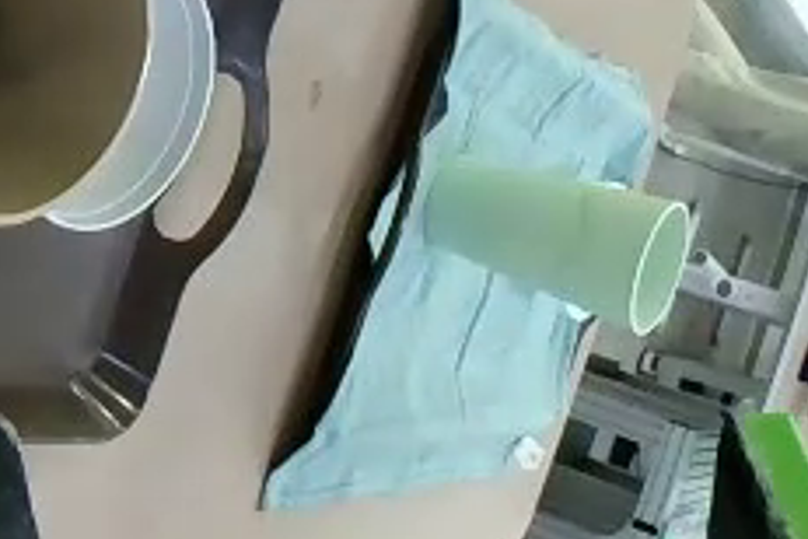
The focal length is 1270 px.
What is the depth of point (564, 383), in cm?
111.7
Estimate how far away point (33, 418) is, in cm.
54.1
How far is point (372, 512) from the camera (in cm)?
89.6
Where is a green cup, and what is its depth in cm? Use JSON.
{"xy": [599, 246], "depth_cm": 76.4}
